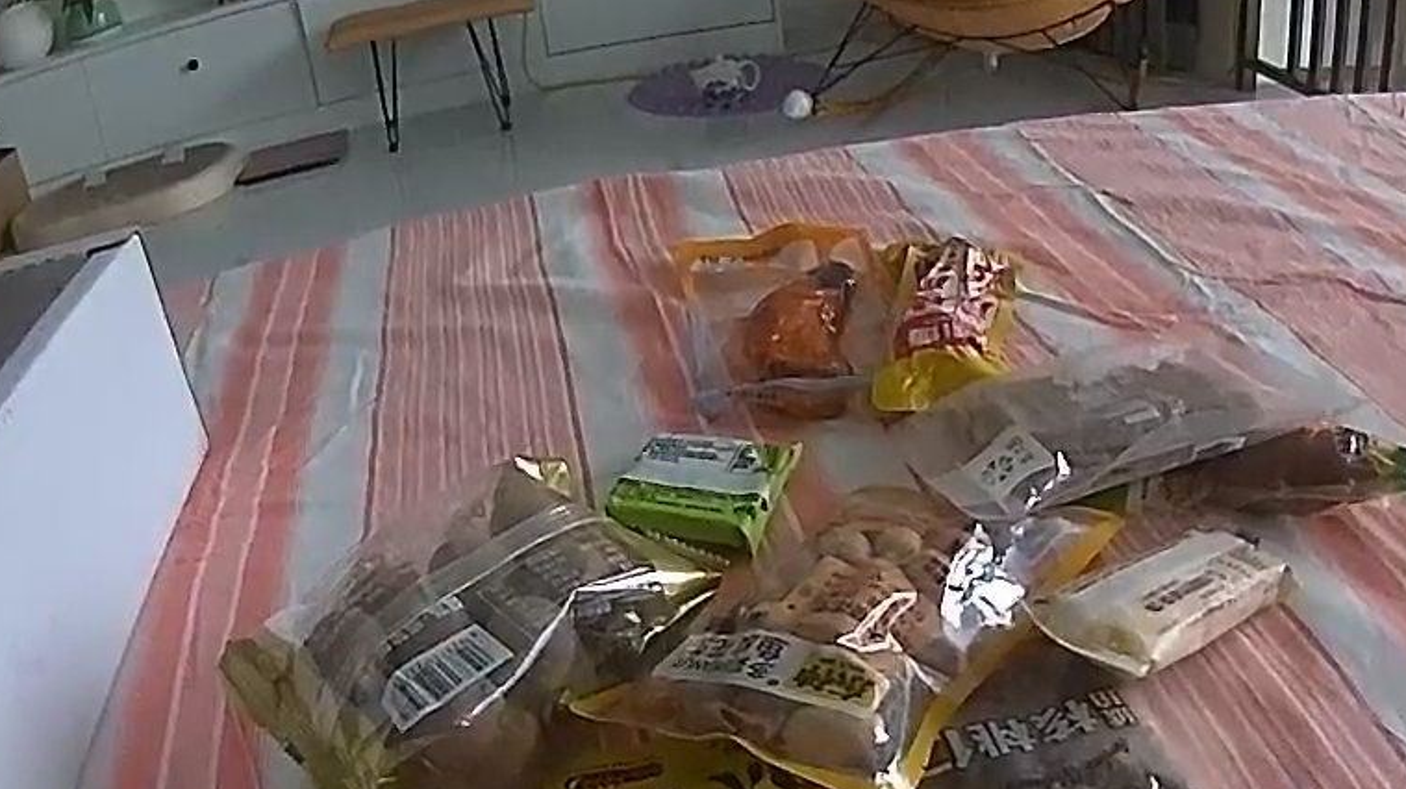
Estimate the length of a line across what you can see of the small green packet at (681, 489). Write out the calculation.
Actual size ≈ 5.7 cm
Endpoints: (614, 478), (782, 506)
Size in pixels = √((782 - 614)² + (506 - 478)²) = 170 px
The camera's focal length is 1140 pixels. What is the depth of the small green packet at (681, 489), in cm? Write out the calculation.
Depth = focal length × actual size / size in pixels = 1140 × 5.7 / 170 = 38.2 cm
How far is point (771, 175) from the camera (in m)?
0.63
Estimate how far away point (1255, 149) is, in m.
0.64
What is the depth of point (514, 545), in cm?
30.1
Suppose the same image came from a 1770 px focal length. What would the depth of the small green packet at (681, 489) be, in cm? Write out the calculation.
Depth = focal length × actual size / size in pixels = 1770 × 5.7 / 170 = 59.3 cm
